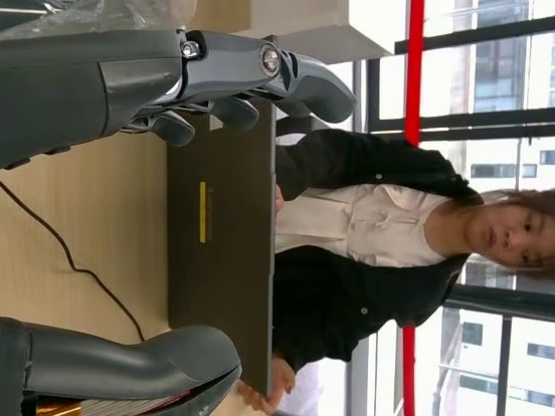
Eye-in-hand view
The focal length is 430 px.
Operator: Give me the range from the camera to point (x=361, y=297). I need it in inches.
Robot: 35.3 inches.
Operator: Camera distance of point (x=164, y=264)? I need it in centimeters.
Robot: 61.3 centimeters.
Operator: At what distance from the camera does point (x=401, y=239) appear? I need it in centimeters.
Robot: 89.8 centimeters.
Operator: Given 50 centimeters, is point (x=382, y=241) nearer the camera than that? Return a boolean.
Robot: False
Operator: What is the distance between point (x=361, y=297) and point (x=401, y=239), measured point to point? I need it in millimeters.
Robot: 143 millimeters.
